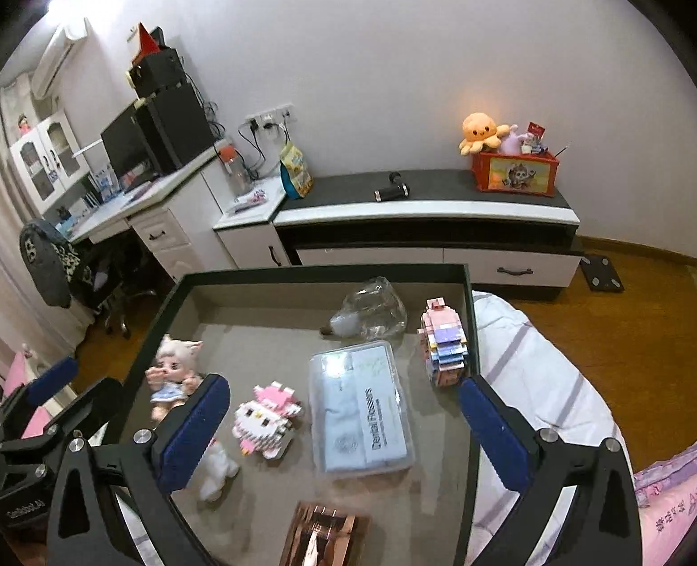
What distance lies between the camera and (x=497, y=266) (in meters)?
0.961

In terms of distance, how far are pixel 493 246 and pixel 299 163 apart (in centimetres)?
86.1

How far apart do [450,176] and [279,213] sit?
0.738 metres

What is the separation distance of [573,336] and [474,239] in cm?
60.3

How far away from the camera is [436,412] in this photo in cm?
17.5

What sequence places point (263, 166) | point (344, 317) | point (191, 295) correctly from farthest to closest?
1. point (263, 166)
2. point (191, 295)
3. point (344, 317)

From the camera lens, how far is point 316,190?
117.6 cm

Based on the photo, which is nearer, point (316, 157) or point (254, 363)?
point (254, 363)

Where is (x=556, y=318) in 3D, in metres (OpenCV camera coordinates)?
(0.883, 0.134, 0.922)

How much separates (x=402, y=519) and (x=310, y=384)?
11.6cm

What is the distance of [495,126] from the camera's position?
78.9 centimetres

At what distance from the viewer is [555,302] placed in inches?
38.34

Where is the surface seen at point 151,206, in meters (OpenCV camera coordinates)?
(-0.785, -0.321, 0.869)

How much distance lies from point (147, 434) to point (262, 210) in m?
1.125

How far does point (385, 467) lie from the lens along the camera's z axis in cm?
13.3

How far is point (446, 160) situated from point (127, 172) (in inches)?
69.10

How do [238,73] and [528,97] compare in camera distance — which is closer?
[528,97]

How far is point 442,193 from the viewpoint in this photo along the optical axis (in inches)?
37.71

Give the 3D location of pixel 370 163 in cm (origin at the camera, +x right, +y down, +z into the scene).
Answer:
(10.3, -54.5, 117.8)

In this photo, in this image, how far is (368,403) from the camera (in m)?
0.159

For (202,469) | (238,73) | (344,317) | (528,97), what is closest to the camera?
(202,469)

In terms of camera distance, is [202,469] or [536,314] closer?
[202,469]

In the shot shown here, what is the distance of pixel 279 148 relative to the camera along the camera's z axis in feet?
3.849
